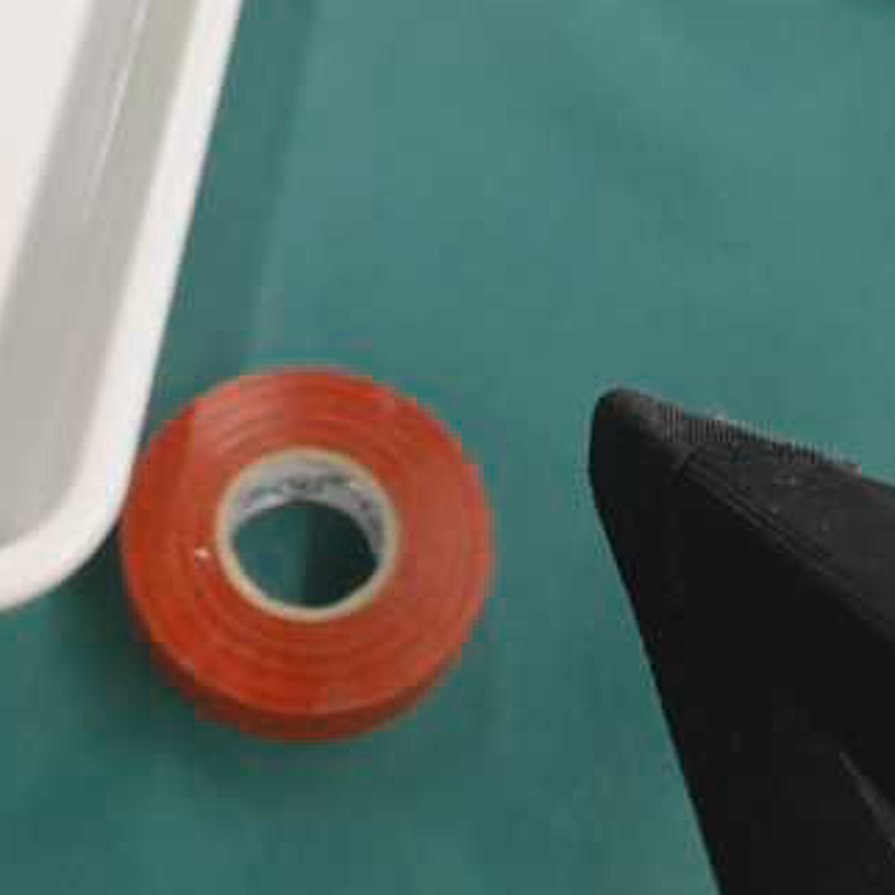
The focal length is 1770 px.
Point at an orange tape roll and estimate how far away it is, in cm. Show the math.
Pixel: (279, 437)
Edges: (305, 371), (305, 740)
Span in pixels = 740 - 371 = 369 px
Physical span: about 7.6 cm
Depth = focal length * physical span / span in pixels = 1770 * 7.6 / 369 = 36.5 cm
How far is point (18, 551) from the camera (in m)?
0.321
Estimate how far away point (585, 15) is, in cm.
44.1
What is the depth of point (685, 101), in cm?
42.9
